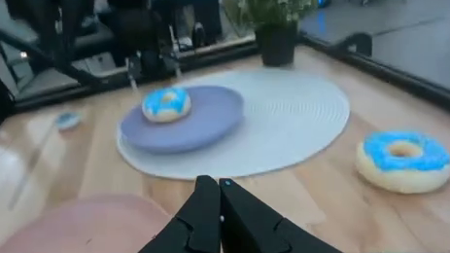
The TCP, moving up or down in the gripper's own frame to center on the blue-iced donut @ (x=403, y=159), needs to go 7.0 cm down.
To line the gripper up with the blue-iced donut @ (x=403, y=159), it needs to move 19.7 cm to the right.
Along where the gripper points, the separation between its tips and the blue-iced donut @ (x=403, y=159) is 17.8 cm.
